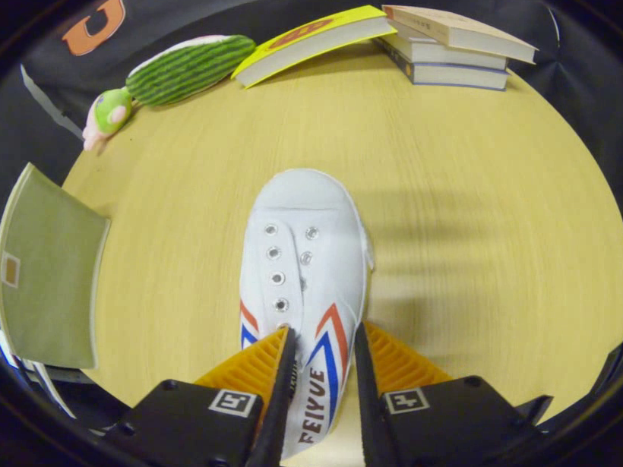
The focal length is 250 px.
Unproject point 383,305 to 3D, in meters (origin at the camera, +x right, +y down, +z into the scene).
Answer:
(0.049, 0.057, 0.156)

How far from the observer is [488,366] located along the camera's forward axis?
4.51 inches

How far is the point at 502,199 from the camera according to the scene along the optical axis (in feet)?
0.528

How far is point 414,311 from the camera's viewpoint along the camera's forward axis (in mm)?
149

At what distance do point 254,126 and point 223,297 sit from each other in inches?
8.96

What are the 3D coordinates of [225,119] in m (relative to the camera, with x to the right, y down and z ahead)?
(-0.124, -0.185, 0.297)

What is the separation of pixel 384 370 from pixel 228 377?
0.233 ft

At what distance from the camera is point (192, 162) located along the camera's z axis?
0.270 metres

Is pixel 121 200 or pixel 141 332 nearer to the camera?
pixel 141 332

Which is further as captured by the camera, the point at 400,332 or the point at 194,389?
the point at 400,332

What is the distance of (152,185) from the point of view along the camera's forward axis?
0.277m

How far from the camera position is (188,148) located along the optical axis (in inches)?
11.37

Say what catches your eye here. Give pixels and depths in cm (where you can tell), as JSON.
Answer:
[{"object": "green striped plush toy", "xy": [182, 71], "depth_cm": 30.0}, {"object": "white shoe", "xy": [300, 272], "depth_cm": 14.9}, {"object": "yellow book", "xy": [312, 41]}, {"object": "olive-green fabric panel", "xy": [50, 276]}, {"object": "pale wooden table", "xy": [471, 204], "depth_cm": 16.7}]

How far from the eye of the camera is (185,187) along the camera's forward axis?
254 mm

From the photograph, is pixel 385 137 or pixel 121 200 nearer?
pixel 385 137

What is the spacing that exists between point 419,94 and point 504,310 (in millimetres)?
286

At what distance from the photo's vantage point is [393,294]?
0.517 ft

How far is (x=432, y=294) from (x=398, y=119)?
0.662ft
